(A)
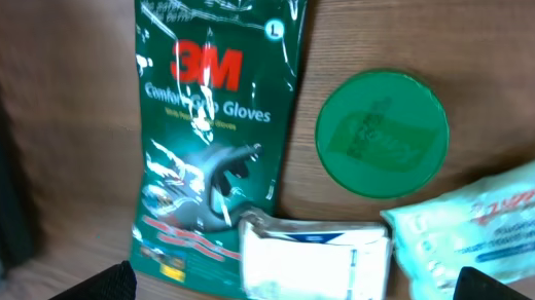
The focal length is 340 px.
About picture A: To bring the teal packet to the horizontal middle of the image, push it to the left.
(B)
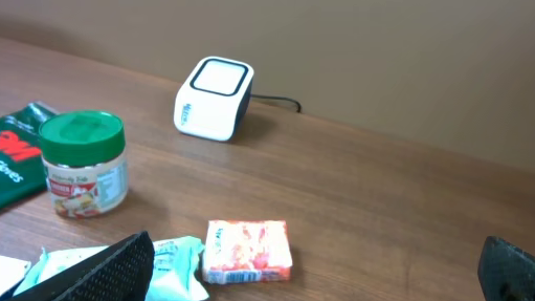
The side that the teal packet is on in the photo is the left.
